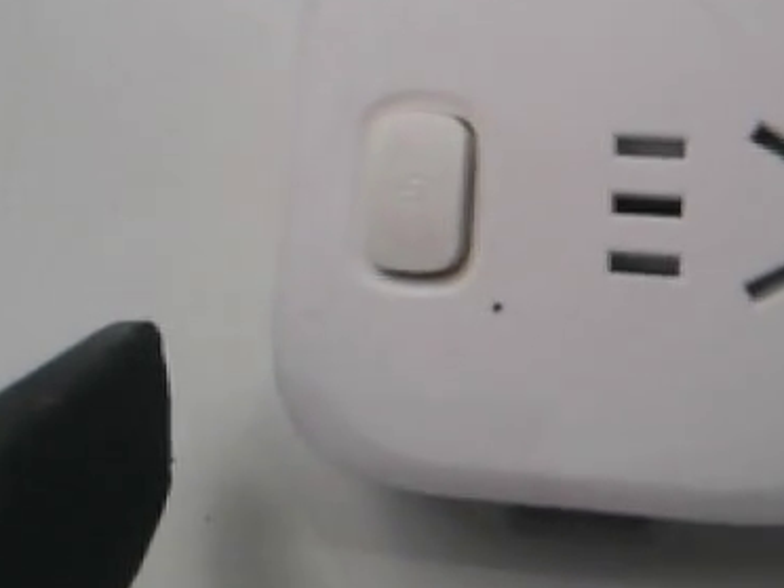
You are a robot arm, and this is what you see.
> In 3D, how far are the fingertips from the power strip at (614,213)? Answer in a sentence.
The power strip at (614,213) is located 0.028 m from the end effector's fingertips.
